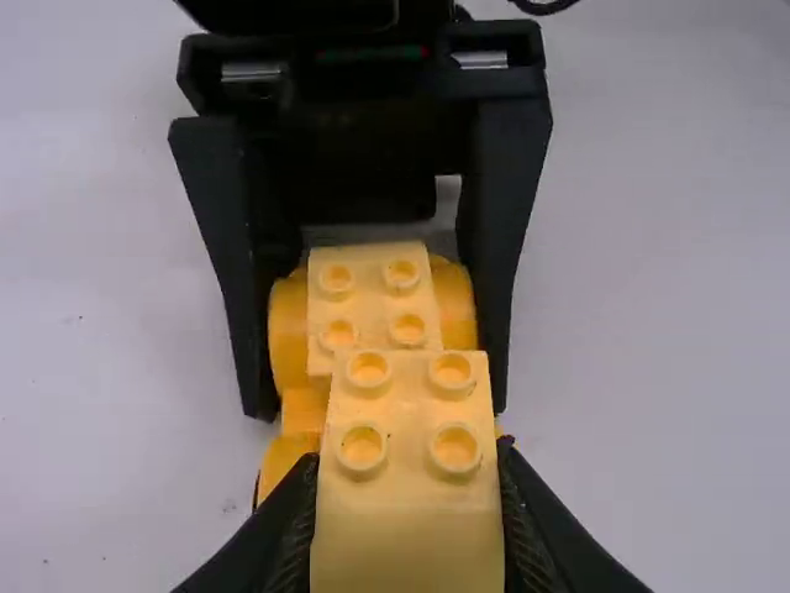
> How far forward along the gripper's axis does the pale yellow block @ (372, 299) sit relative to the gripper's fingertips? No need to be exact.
4 centimeters
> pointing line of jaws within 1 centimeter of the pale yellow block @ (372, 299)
No
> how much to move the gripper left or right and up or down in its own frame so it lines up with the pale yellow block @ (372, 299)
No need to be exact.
1 centimeter left, then 2 centimeters up
